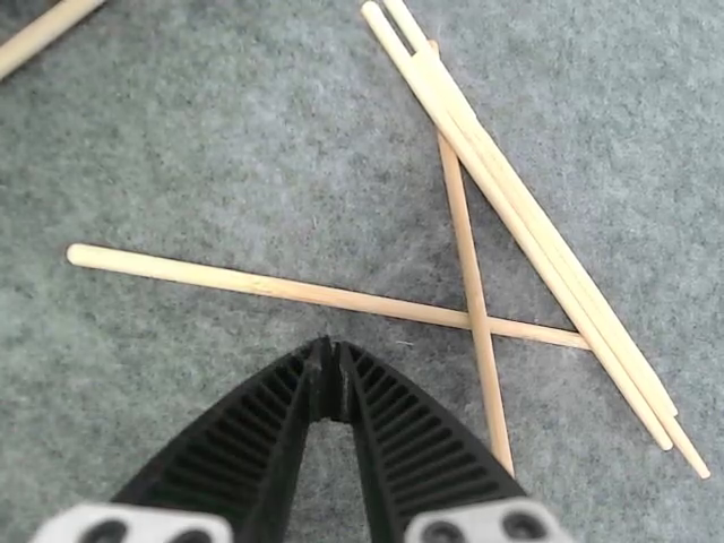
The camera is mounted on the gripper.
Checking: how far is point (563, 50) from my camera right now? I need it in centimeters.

21.9

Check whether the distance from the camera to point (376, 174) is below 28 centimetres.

yes

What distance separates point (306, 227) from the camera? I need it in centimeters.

16.1

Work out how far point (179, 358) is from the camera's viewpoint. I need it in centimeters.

14.0

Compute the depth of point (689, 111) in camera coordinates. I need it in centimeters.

24.6

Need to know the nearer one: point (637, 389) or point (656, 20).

point (637, 389)

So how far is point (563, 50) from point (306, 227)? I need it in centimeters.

14.3

